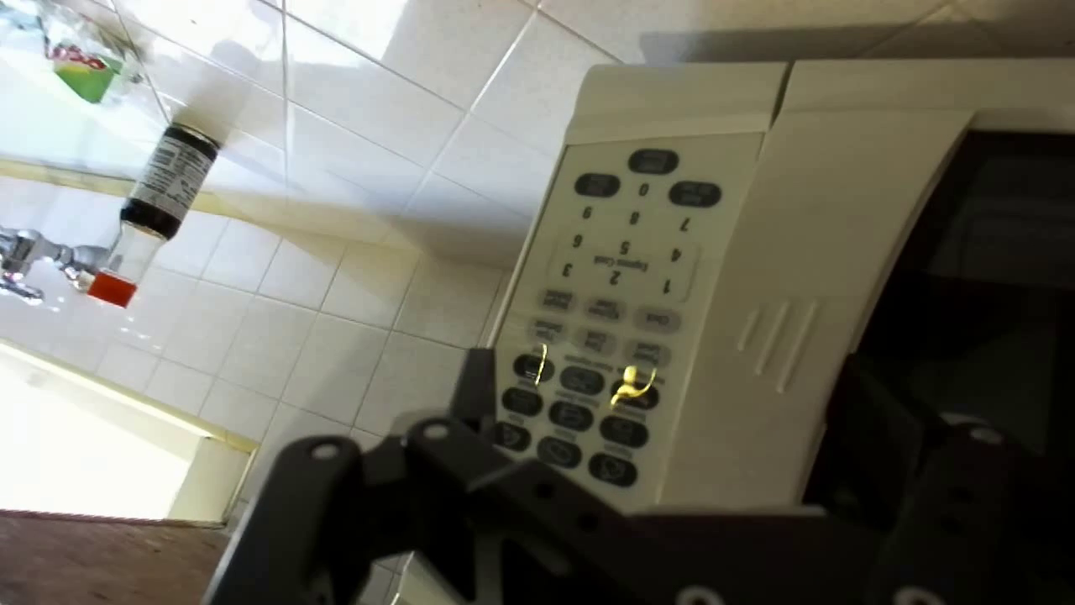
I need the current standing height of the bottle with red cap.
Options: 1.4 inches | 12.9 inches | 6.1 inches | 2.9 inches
6.1 inches
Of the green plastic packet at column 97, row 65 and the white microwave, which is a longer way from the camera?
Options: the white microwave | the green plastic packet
the green plastic packet
